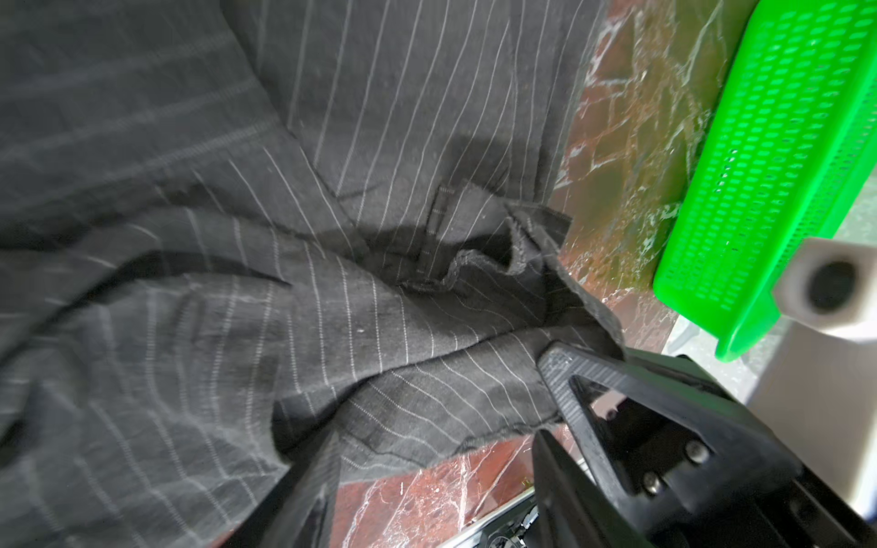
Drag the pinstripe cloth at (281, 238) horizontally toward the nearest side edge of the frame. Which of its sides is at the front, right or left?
left
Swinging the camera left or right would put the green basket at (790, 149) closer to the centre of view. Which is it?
right
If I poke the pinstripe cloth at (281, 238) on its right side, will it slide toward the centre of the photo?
no
